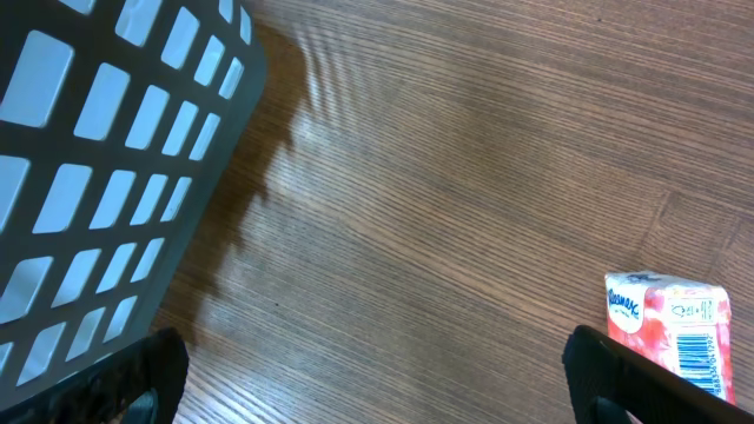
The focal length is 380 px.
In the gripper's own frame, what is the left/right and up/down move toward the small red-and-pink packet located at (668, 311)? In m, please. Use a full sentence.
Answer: The alignment correction needed for the small red-and-pink packet located at (668, 311) in the end effector's frame is 0.126 meters to the right and 0.037 meters down.
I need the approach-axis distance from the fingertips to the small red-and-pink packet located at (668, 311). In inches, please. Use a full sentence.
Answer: Measured along the approach axis, the fingertips are short of the small red-and-pink packet located at (668, 311) by 2.2 inches.
